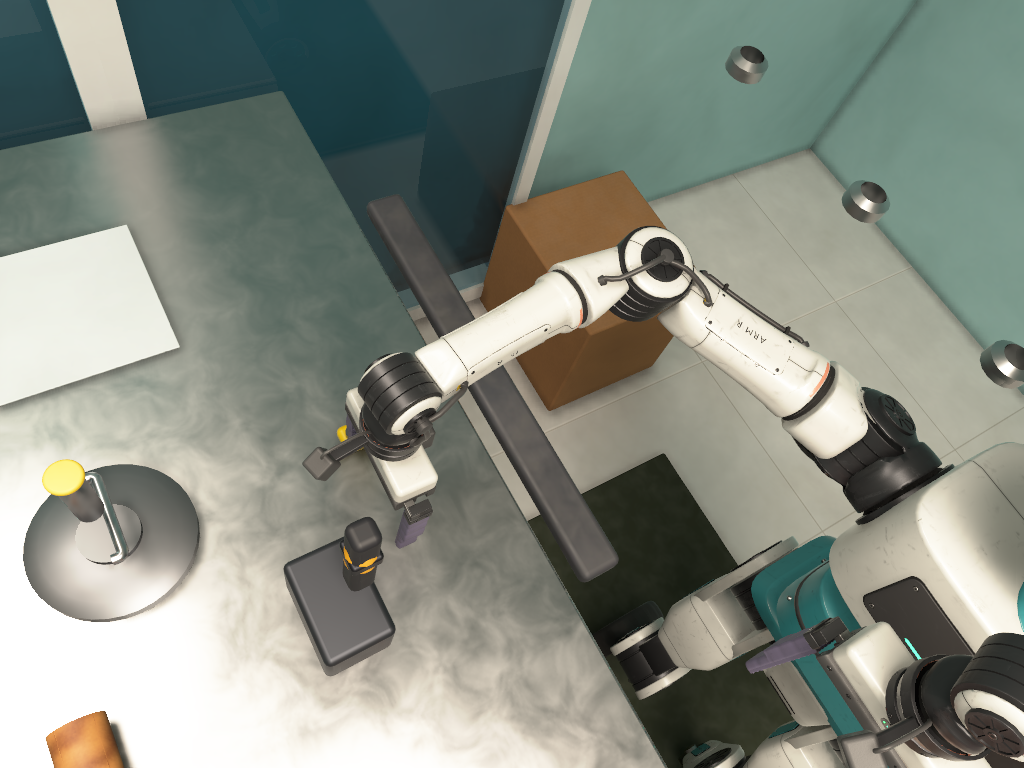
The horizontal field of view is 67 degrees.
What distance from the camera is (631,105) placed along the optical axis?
2.119 meters

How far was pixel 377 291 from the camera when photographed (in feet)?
3.759

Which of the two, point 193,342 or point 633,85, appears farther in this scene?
point 633,85

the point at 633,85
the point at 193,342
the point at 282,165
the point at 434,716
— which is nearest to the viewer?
the point at 434,716

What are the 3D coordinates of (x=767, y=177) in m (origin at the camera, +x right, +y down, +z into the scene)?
(0.939, -0.759, 2.846)

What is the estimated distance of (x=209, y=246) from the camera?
3.687ft

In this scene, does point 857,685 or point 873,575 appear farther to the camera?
point 873,575

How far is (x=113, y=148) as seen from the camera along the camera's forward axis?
117.1cm

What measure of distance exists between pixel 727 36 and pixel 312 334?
156.4cm

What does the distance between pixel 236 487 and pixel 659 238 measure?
0.593 m

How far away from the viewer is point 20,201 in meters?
1.096

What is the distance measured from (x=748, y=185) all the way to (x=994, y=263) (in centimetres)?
83.5

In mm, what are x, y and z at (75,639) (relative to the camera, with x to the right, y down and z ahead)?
(-480, 281, 851)

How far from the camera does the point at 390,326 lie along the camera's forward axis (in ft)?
3.680

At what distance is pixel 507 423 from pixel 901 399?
1.887 metres

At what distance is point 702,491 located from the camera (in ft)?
7.123

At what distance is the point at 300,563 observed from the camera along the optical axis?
821mm

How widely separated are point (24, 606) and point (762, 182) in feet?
8.659

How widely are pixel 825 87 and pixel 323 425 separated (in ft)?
7.581

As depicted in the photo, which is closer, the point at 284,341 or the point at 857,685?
the point at 857,685

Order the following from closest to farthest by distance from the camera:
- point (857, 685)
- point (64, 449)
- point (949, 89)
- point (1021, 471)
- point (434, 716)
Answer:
point (857, 685), point (1021, 471), point (434, 716), point (64, 449), point (949, 89)

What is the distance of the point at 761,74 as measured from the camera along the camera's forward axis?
106.3 cm

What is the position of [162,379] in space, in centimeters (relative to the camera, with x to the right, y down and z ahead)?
(-45.8, -0.6, 101.4)
